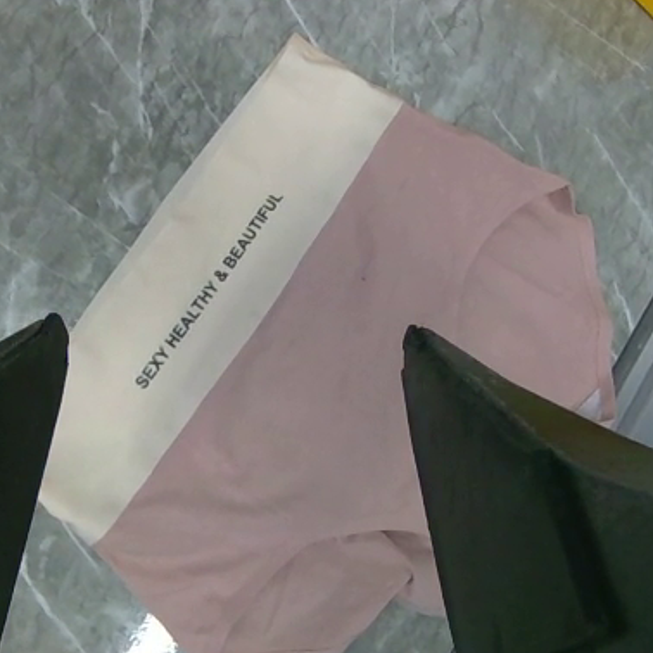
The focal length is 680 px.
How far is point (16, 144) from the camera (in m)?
0.362
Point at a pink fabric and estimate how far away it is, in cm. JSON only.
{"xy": [275, 529], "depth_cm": 36.0}
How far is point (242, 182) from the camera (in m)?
0.378
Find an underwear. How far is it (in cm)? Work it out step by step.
Location: (230, 462)
Edge pixels: (152, 612), (507, 155)
Apparent size = sqrt((507 - 152)**2 + (612 - 155)**2) = 579 px
True size ~ 31.3 cm
Depth = focal length * true size / apparent size = 680 * 31.3 / 579 = 36.8 cm
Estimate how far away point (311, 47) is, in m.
0.389
